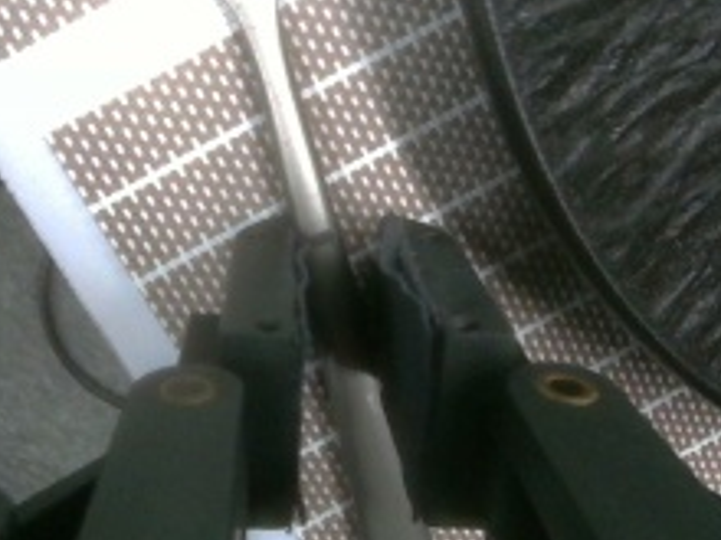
Prompt: Which is the closer of the two, point [339, 4] or point [1, 256]?
Response: point [339, 4]

Prompt: How much distance separates the camera from point [398, 299] in mm?
Response: 81mm

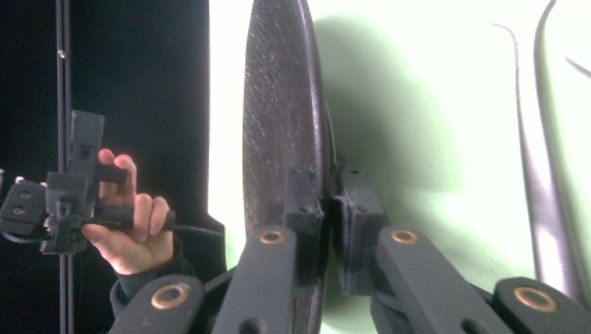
Prompt: Which is the closer of the two, the plate located at [282, 131] or the tray located at [425, 89]?
Response: the tray

Prompt: How much distance separates the camera from point [264, 91] in mm?
Response: 192mm

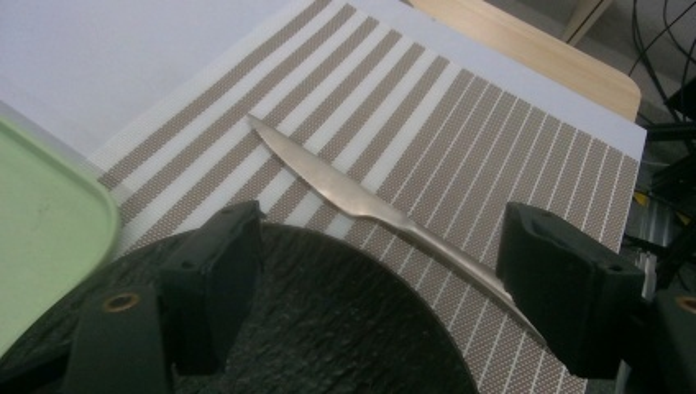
Prompt: Which is the closer of the two, the tray located at [41, 230] or the placemat located at [460, 107]?
Response: the tray

Prompt: How much distance separates the camera from the knife located at [386, 214] in mm?
Response: 218mm

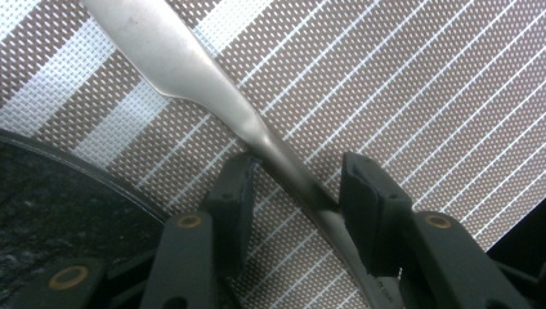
Prompt: Which is the closer of the two, point [491, 30] or the knife located at [195, 71]?
Response: the knife located at [195, 71]

Prompt: How much distance separates the camera from point [415, 81] in mm?
Response: 111mm

